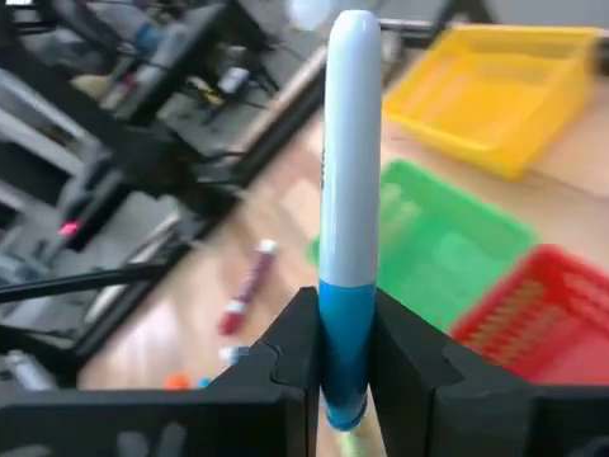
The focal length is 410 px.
Q: Which is further into the scene, the white barrel at (352,140) or the spot at (245,348)?
A. the spot at (245,348) B. the white barrel at (352,140)
A: A
Q: Compared with the spot at (556,121), is the spot at (444,352) closer to the camera?
A. No B. Yes
A: B
Q: Which is nearest the camera out of the spot at (182,263) and the spot at (305,188)?
A. the spot at (305,188) B. the spot at (182,263)
A: A
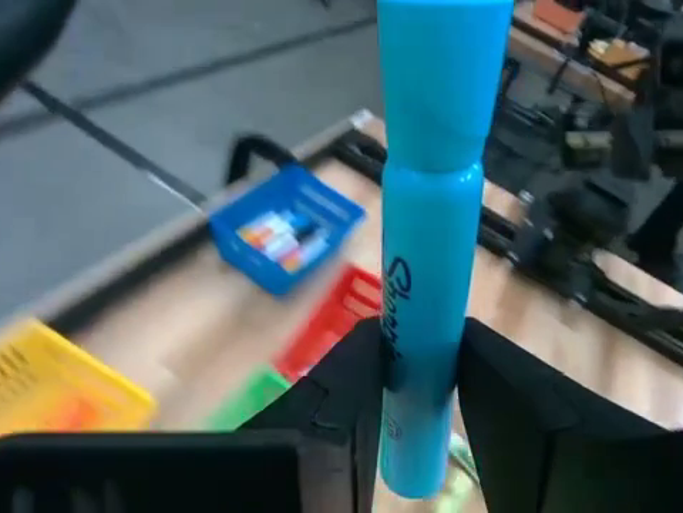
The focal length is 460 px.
Q: Which is further into the scene, the spot at (205,99) or the spot at (387,251)?
A. the spot at (205,99) B. the spot at (387,251)
A: A
Q: Compared with the spot at (303,136), is the blue marker at (433,214) closer to the camera?
A. Yes B. No
A: A
Q: Which is nearest the camera out of the spot at (419,302) and the spot at (103,59)?
A. the spot at (103,59) B. the spot at (419,302)
A: B
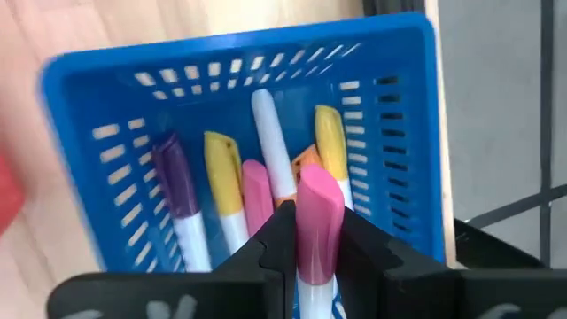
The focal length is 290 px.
Q: Which is further into the scene, the blue basket at (403,133) or the pink marker at (318,213)?
A. the blue basket B. the pink marker
A: A
Q: Compared with the spot at (60,226), is the spot at (487,220) closer to the camera?
A. Yes B. No
A: B
Q: Which is nearest the camera out of the spot at (106,262) and the spot at (183,114)?
A. the spot at (183,114) B. the spot at (106,262)
A: B
